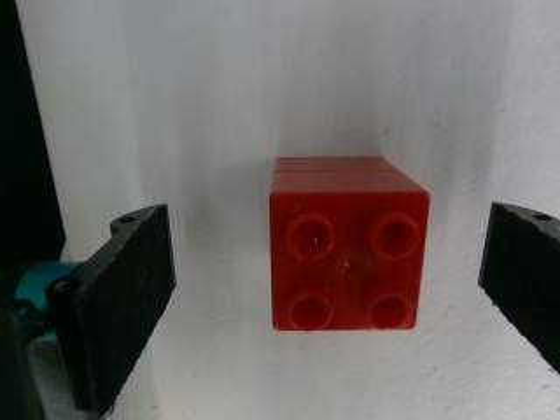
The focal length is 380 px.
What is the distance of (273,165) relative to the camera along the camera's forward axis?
0.366 ft

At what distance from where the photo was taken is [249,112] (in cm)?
10.7

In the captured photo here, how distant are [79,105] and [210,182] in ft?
0.137

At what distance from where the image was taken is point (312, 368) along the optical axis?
0.134m

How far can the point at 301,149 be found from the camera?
11.1 cm

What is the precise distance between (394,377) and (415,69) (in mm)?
104

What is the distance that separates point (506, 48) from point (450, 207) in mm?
47

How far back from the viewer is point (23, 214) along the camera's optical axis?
20.3cm

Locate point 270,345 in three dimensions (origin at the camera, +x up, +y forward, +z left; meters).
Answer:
(-0.047, 0.131, 0.003)

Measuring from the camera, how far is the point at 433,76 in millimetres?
105

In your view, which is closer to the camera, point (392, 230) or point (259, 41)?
point (392, 230)

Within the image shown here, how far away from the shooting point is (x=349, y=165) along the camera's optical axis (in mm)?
101

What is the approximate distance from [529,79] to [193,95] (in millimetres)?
94

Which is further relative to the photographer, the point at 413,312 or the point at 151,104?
the point at 151,104

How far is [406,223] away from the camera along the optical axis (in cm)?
7.4

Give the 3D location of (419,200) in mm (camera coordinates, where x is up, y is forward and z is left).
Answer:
(2, 75, -28)

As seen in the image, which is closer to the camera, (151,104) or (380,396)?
(151,104)

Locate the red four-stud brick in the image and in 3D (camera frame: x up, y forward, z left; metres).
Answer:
[347,256], at (-0.009, 0.077, -0.014)

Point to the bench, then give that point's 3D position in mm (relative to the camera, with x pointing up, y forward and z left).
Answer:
(457, 105), at (30, 107, -51)
